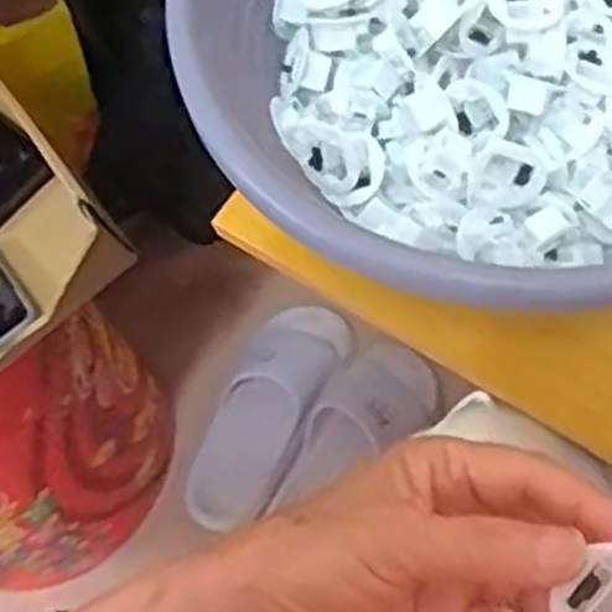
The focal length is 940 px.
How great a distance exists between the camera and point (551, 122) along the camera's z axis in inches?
15.83

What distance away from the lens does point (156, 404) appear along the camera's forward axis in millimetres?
912

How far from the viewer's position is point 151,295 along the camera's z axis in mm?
1000

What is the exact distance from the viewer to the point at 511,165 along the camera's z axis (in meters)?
0.392

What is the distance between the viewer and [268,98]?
1.340ft

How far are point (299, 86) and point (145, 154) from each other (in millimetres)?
522

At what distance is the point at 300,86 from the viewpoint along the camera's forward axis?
1.362ft

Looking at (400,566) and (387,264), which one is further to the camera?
(387,264)

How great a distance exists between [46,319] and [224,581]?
0.308m

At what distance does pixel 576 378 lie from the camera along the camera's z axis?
1.398ft

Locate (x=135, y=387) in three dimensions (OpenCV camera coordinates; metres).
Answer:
(-0.146, 0.068, 0.861)

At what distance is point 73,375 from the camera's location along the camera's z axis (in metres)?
0.726

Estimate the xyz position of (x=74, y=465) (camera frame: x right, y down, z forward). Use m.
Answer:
(-0.174, 0.119, 0.768)

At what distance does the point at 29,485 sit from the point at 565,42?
1.665 feet

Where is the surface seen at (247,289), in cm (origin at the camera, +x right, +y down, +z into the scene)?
(-6.0, -1.9, 100.9)

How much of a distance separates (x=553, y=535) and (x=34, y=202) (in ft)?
1.592

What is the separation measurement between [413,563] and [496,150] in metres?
0.191

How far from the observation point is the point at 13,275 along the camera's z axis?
648mm

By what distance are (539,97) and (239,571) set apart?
0.234m
